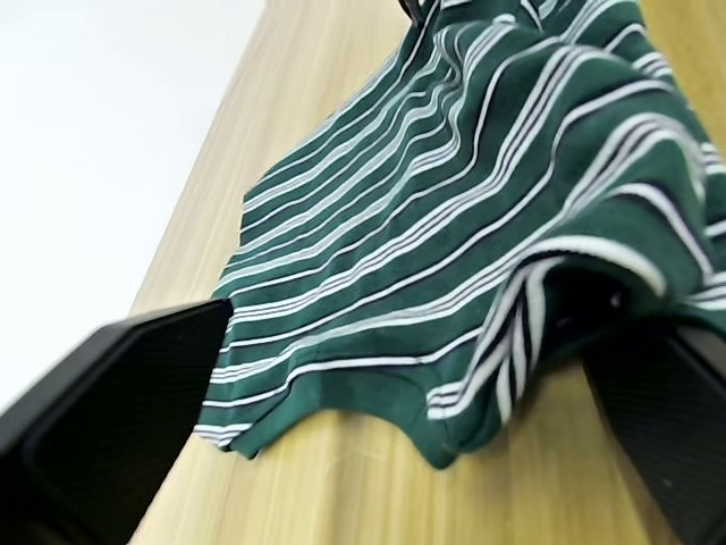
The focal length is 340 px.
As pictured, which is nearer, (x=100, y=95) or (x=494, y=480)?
(x=494, y=480)

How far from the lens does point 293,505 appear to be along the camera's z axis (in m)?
0.14

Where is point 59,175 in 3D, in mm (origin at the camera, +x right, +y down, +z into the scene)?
(-487, -178, 529)

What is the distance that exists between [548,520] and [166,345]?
0.10m

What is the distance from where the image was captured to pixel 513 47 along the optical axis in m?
0.13

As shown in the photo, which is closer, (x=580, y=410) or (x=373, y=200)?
(x=580, y=410)

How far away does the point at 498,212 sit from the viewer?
0.12 metres

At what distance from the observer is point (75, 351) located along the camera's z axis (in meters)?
0.06

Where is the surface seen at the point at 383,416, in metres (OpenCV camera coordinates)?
(0.004, 0.046, 0.127)

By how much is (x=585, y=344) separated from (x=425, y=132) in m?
0.13

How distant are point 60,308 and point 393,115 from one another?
1.879 ft

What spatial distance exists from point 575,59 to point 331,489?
171 millimetres

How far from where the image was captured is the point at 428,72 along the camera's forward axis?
0.20m

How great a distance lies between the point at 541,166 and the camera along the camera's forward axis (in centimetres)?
11.6

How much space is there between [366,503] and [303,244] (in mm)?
145

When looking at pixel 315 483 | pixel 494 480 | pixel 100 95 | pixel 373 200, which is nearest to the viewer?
pixel 494 480

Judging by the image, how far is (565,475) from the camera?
0.09 m

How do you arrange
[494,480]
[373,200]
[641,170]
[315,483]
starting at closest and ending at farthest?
[641,170] < [494,480] < [315,483] < [373,200]

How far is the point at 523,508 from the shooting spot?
0.296 ft

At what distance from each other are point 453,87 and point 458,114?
3.1 cm

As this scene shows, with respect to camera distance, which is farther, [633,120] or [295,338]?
[295,338]

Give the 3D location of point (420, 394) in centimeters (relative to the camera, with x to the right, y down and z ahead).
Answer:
(1.6, 3.7, 12.0)

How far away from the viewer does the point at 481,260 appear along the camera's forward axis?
4.89 inches
